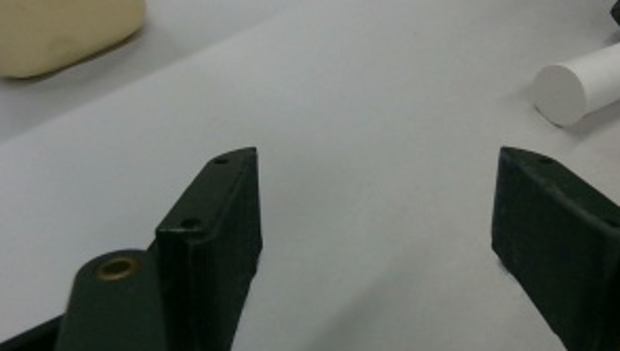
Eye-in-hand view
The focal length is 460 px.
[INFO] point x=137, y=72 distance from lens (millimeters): 229
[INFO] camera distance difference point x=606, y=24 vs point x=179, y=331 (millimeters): 167
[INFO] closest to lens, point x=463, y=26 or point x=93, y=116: point x=93, y=116
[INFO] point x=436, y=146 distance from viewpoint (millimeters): 188
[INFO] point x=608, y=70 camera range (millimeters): 178
